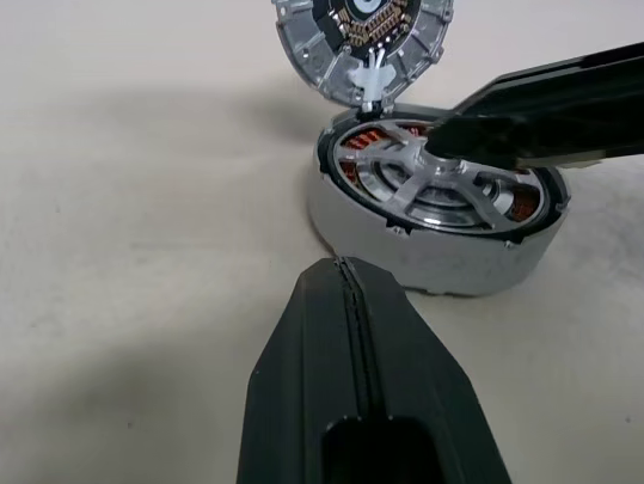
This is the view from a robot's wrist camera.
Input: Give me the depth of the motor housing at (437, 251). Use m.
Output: 0.151 metres
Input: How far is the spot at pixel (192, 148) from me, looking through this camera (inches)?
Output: 8.4 inches
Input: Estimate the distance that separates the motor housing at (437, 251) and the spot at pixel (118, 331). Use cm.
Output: 10.1 centimetres
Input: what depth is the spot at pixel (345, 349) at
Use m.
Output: 0.067 metres
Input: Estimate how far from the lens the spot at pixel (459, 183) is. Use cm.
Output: 16.8 centimetres
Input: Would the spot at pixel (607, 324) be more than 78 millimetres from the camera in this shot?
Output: Yep
